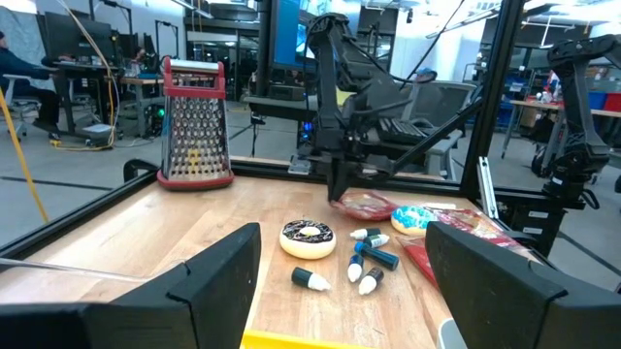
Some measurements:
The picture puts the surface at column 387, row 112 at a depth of 51.9 centimeters.
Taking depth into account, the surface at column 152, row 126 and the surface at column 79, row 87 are 97.8 centimeters apart.
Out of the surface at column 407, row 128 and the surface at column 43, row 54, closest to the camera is the surface at column 407, row 128.
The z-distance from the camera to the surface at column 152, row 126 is 460.1 centimeters.
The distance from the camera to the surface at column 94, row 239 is 44.6 centimeters.
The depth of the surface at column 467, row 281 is 8.2 centimeters.
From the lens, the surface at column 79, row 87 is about 406.2 centimeters away.
